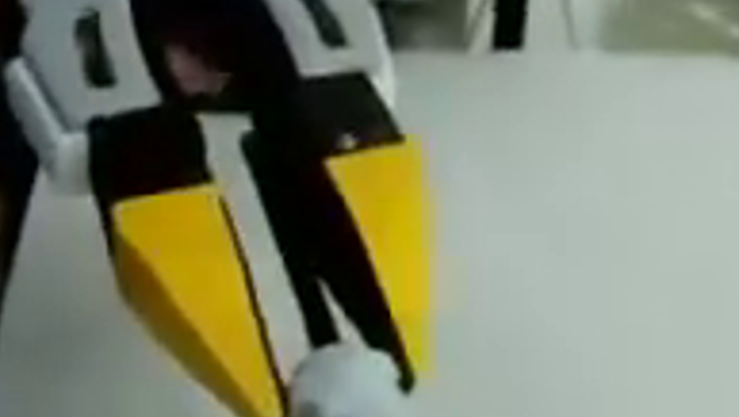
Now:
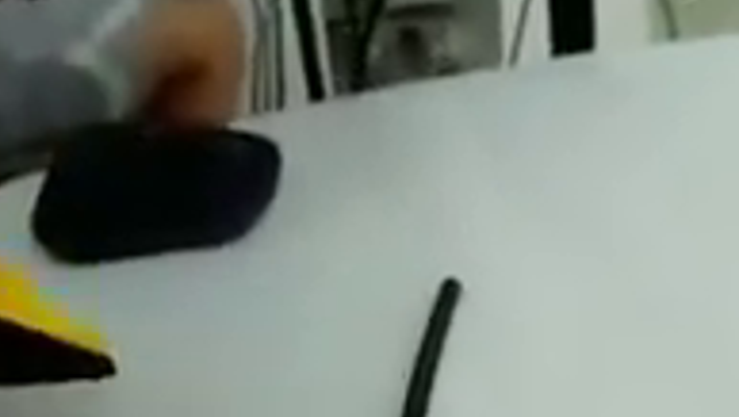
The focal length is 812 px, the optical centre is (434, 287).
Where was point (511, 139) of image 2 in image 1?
[445, 91]
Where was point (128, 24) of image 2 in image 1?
out of view
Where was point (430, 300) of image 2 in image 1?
hidden
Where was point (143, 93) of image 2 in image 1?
hidden
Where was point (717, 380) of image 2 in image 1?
[522, 201]
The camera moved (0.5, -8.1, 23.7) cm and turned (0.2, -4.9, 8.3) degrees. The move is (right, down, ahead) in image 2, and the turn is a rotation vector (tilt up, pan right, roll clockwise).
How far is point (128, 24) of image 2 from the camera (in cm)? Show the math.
Same point in image 1: out of view, so can't triangulate
Estimated depth ≈ 107.5 cm
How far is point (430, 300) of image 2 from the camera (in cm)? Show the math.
Same point in image 1: hidden, so can't triangulate
Estimated depth ≈ 24.4 cm
